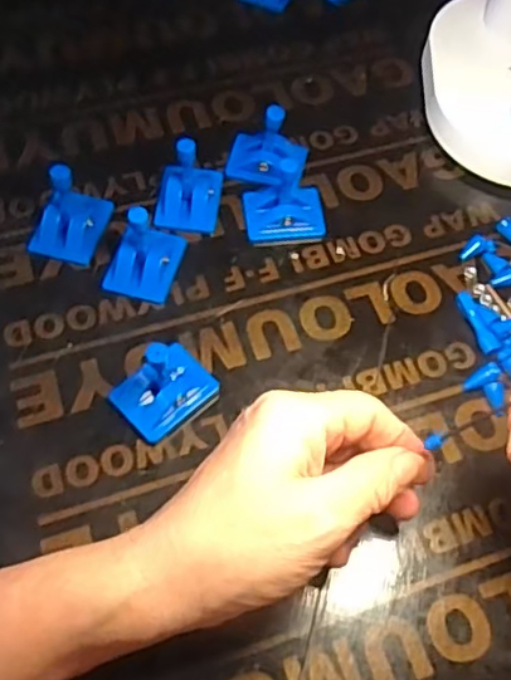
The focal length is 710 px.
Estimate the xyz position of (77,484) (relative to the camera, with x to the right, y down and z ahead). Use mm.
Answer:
(-82, 67, 333)

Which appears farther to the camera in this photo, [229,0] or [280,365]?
[229,0]

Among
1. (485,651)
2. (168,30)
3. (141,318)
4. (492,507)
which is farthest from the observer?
(168,30)

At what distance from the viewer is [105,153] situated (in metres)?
0.43

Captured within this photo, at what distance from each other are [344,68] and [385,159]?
8.2 cm

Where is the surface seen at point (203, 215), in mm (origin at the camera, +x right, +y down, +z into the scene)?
(-30, -71, 405)

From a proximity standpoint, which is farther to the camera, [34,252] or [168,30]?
[168,30]

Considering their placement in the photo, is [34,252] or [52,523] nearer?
[52,523]

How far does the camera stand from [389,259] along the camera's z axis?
400mm

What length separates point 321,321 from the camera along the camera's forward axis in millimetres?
379

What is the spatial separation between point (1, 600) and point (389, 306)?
0.24 m

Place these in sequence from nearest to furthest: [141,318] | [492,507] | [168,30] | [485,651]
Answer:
[485,651], [492,507], [141,318], [168,30]

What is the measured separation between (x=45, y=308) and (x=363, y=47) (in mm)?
281

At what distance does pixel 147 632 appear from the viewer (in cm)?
24.3

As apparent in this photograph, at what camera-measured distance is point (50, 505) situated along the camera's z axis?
12.90 inches

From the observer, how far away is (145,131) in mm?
440

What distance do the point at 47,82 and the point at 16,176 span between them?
0.08 meters

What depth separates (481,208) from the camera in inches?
16.52

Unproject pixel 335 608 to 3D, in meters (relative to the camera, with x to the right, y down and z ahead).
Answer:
(0.035, 0.118, 0.310)

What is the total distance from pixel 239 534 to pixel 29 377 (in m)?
0.16

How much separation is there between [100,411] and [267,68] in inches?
10.32

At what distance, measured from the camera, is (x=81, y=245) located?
0.39 m

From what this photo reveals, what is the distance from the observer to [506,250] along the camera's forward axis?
1.320 feet
